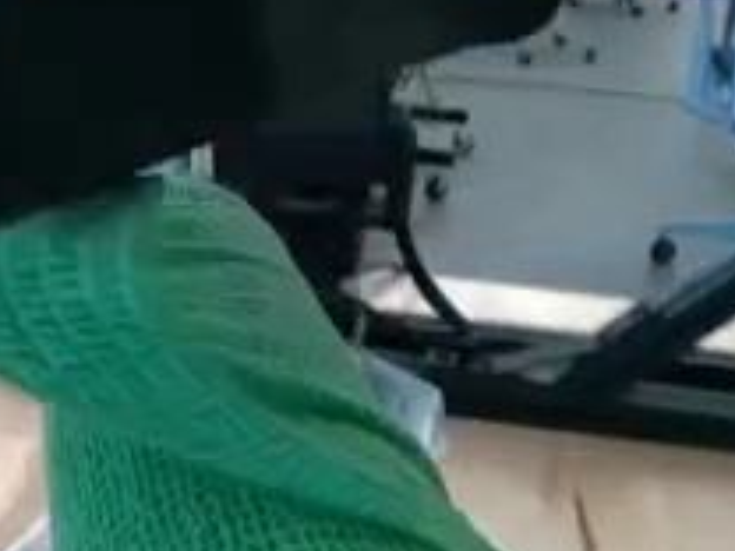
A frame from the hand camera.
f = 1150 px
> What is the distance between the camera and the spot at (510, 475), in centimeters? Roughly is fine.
51 cm
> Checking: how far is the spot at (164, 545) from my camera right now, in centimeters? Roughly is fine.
9 cm
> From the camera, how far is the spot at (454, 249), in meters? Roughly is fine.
2.96 m
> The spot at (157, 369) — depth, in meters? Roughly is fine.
0.09 m
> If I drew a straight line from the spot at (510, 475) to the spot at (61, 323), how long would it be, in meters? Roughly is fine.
0.44 m
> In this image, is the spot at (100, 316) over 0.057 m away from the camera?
yes
